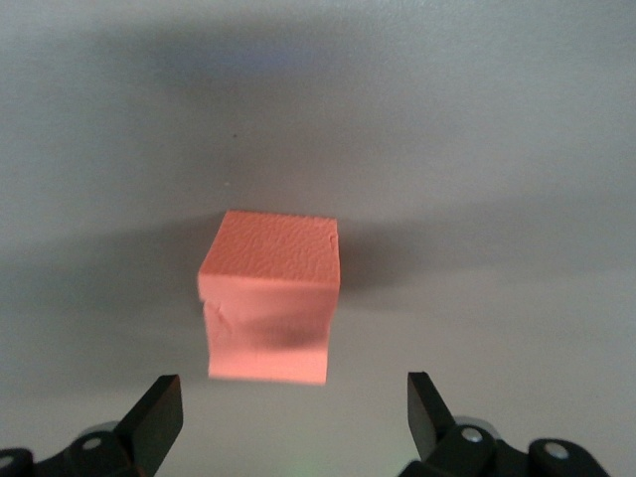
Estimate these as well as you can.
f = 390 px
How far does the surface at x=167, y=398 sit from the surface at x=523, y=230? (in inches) 7.8 inches
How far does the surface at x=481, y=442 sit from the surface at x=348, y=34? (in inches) 6.3 inches
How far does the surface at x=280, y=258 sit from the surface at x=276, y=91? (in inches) 3.1 inches
